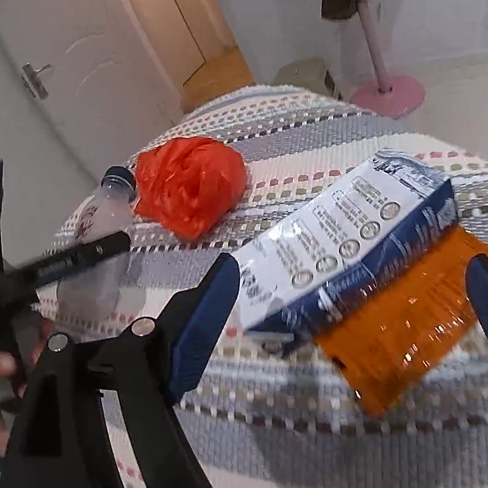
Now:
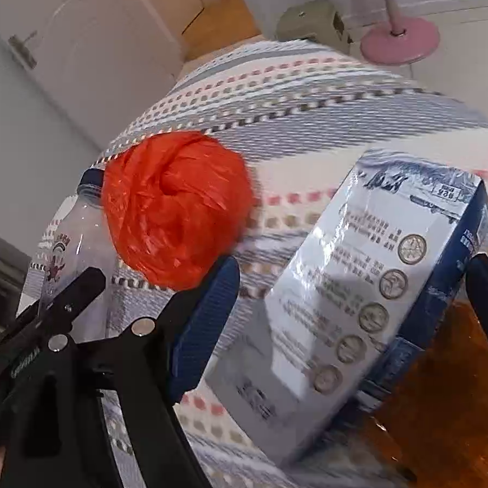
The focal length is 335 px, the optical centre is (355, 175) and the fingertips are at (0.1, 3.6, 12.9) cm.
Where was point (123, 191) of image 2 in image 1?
[154, 167]
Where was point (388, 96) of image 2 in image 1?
[344, 117]
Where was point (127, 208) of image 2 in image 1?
[156, 177]
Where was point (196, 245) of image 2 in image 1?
[204, 204]
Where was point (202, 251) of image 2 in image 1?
[208, 208]
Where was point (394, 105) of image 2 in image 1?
[347, 123]
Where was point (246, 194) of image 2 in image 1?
[241, 180]
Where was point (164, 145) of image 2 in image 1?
[186, 142]
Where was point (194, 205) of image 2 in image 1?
[206, 176]
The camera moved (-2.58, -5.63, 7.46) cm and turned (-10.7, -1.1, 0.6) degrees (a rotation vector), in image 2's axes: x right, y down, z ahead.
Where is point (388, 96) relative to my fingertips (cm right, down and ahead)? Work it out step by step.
Match in image 1: (344, 117)
Lens distortion: small
Without the rotation = (344, 117) rotated by (10.7, 1.1, -0.6) degrees = (349, 50)
Parallax in y = 50 - 96 = -46 px
Pixels from centre = 50 - 175 = -125 px
Depth = (focal length * move down - pixels from centre * move ahead) / parallax = (335 * (-5.63) - (-125) * 7.46) / (-46) = (-1886.05 - (-932.5)) / (-46) = -953.55 / (-46) = 20.7 cm
Right of the camera = (x - centre x) * depth / focal length = (388 - 355) * 20.7 / 335 = 2.0 cm
Down from the camera = (y - centre y) * depth / focal length = (96 - 175) * 20.7 / 335 = -4.9 cm
From the fingertips = (right, down, depth) - fingertips = (2.0, -4.9, 20.7) - (0.1, 3.6, 12.9) = (1.9, -8.5, 7.8) cm
Between the fingers? no
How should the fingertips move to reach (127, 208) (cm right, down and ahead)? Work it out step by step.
Match in image 1: (156, 177)
Lens distortion: too large to triangulate
Depth by eye: about 14.1 cm
Right of the camera: about -11.6 cm
Down from the camera: about 1.7 cm
From the fingertips = (right, down, depth) - fingertips = (-11.6, 1.7, 14.1) - (0.1, 3.6, 12.9) = (-11.7, -1.9, 1.2) cm
Between the fingers? no
